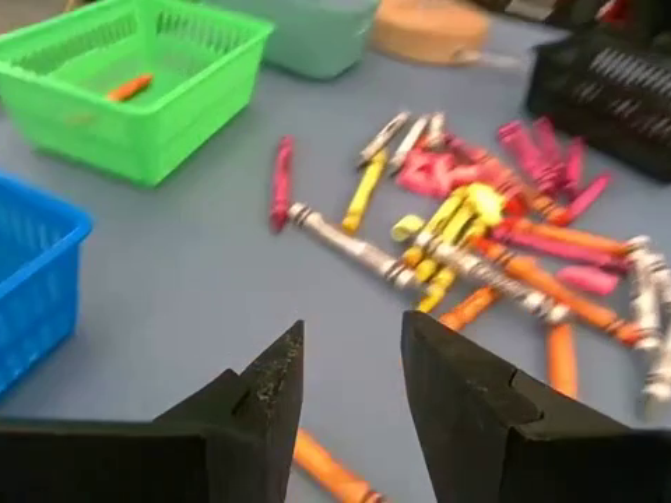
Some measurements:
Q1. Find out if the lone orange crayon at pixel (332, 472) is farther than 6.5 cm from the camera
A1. yes

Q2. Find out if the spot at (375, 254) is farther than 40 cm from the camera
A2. no

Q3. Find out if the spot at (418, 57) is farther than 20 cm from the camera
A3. yes

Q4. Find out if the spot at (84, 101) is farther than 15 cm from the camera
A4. yes

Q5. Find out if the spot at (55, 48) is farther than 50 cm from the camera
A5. no

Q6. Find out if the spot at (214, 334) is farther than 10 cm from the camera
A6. yes

